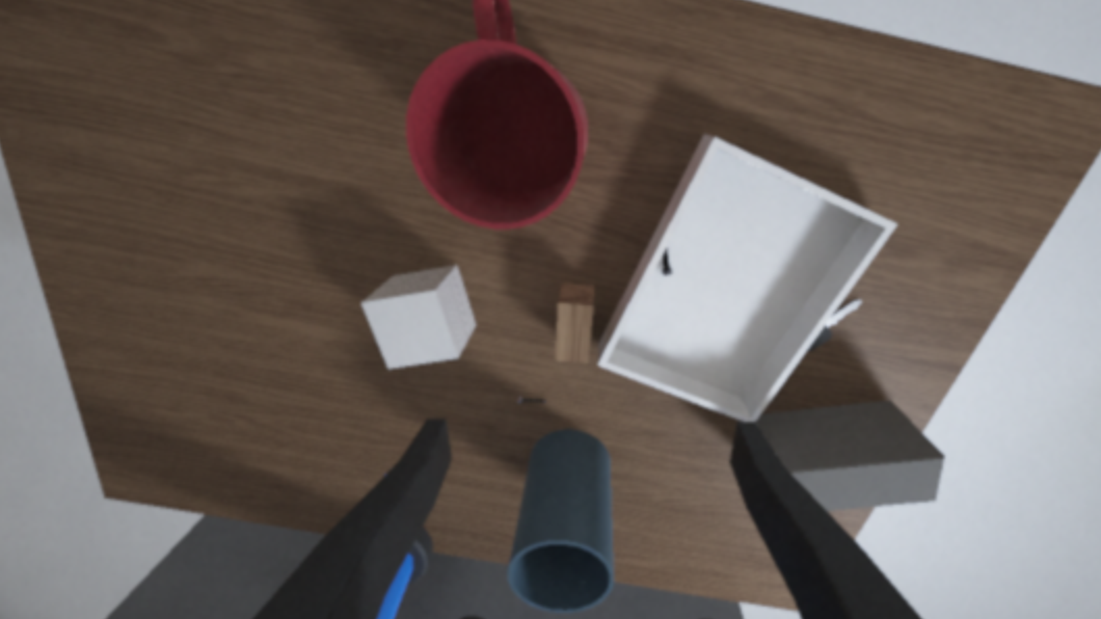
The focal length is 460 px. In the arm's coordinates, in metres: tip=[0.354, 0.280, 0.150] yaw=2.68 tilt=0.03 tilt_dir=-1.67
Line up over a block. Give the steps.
Block: pixel (574, 323)
Where the gripper would land: (595, 231)
Gap right in the picture ≈ -0.014 m
Gap up in the picture ≈ -0.056 m
Picture right, in the arm's axes = (cos(yaw), sin(yaw)) = (cos(2.68), sin(2.68)) = (-0.895, 0.445)
Picture up, in the arm's axes = (-sin(yaw), cos(yaw)) = (-0.445, -0.895)
Move = gap right × picture right + gap up × picture up = -0.014 × (-0.895, 0.445) + (-0.056) × (-0.445, -0.895) = (0.037, 0.044) m
Target = tip + move = (0.354, 0.280) + (0.037, 0.044) = (0.391, 0.324) m
Length of the move = √(0.037² + 0.044²) = 0.057 m
Lined up before the move (within 0.02 m)? 0.057 ≥ 0.02, so no
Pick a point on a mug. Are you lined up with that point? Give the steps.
Mug: pixel (495, 123)
Where the gripper would land: (595, 231)
Gap right in the picture ≈ -0.067 m
Gap up in the picture ≈ 0.074 m
Picture right, in the arm's axes = (cos(yaw), sin(yaw)) = (cos(2.68), sin(2.68)) = (-0.895, 0.445)
Picture up, in the arm's axes = (-sin(yaw), cos(yaw)) = (-0.445, -0.895)
Move = gap right × picture right + gap up × picture up = -0.067 × (-0.895, 0.445) + 0.074 × (-0.445, -0.895) = (0.027, -0.096) m
Target = tip + move = (0.354, 0.280) + (0.027, -0.096) = (0.381, 0.184) m
Length of the move = √(0.027² + (-0.096)²) = 0.100 m
Lined up (within 0.02 m)? 0.100 ≥ 0.02, so no
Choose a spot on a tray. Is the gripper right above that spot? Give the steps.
Tray: pixel (738, 281)
Where the gripper would land: (595, 231)
Gap right in the picture ≈ 0.108 m
Gap up in the picture ≈ -0.037 m
Picture right, in the arm's axes = (cos(yaw), sin(yaw)) = (cos(2.68), sin(2.68)) = (-0.895, 0.445)
Picture up, in the arm's axes = (-sin(yaw), cos(yaw)) = (-0.445, -0.895)
Move = gap right × picture right + gap up × picture up = 0.108 × (-0.895, 0.445) + (-0.037) × (-0.445, -0.895) = (-0.080, 0.081) m
Target = tip + move = (0.354, 0.280) + (-0.080, 0.081) = (0.274, 0.361) m
Length of the move = √((-0.080)² + 0.081²) = 0.114 m
Lined up (within 0.02 m)? 0.114 ≥ 0.02, so no
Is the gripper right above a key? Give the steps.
Key: pixel (827, 333)
Where the gripper would land: (595, 231)
Gap right in the picture ≈ 0.184 m
Gap up in the picture ≈ -0.080 m
Picture right, in the arm's axes = (cos(yaw), sin(yaw)) = (cos(2.68), sin(2.68)) = (-0.895, 0.445)
Picture up, in the arm's axes = (-sin(yaw), cos(yaw)) = (-0.445, -0.895)
Move = gap right × picture right + gap up × picture up = 0.184 × (-0.895, 0.445) + (-0.080) × (-0.445, -0.895) = (-0.129, 0.153) m
Target = tip + move = (0.354, 0.280) + (-0.129, 0.153) = (0.225, 0.433) m
Length of the move = √((-0.129)² + 0.153²) = 0.200 m
Lined up (within 0.02 m)? 0.200 ≥ 0.02, so no
